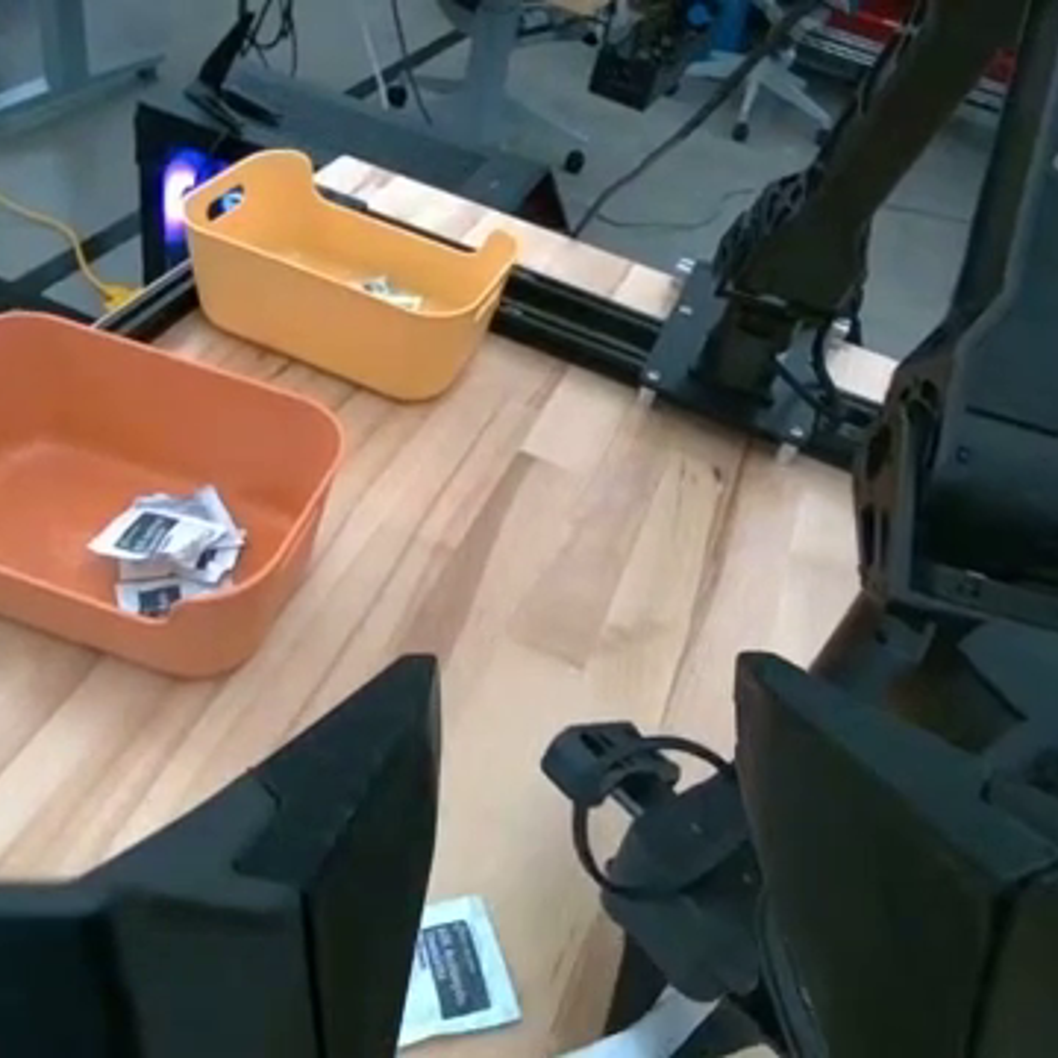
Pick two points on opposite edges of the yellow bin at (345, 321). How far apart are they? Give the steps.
Real span ≈ 20.7 cm
Edges: (187, 214), (483, 329)
Span in the image = √((483 - 187)² + (329 - 214)²) = 318 px
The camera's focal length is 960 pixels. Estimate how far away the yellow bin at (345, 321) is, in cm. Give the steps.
Distance = focal length × real span / span in the image = 960 × 20.7 / 318 = 62.5 cm
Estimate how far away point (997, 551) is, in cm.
27.8
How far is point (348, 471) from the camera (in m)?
0.57
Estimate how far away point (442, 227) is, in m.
0.80
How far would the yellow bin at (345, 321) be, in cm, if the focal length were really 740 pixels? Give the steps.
Distance = focal length × real span / span in the image = 740 × 20.7 / 318 = 48.2 cm
